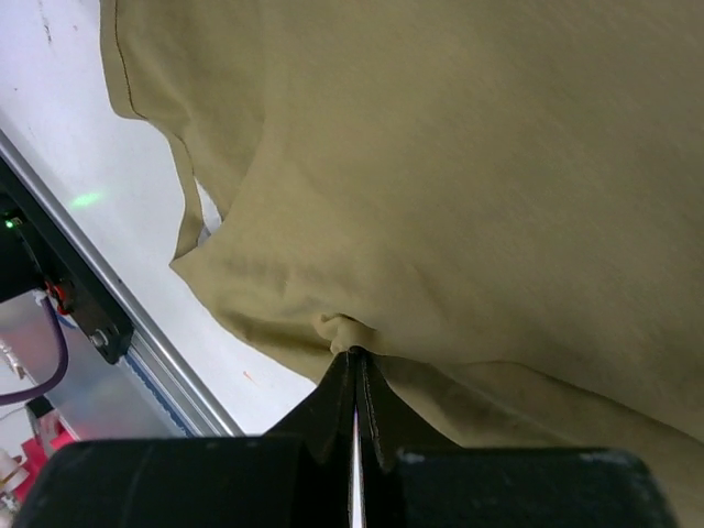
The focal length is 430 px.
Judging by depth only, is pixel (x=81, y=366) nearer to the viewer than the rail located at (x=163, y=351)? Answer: no
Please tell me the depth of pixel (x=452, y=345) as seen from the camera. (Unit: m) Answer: I'd estimate 0.121 meters.
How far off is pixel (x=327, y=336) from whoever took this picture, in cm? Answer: I'd say 14.9 centimeters.
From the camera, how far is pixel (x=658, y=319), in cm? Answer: Depth: 8.7 centimeters.
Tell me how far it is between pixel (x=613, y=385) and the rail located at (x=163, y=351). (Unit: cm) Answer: That's roughly 24.6 centimeters.
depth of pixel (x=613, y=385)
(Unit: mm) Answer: The depth is 99 millimeters.
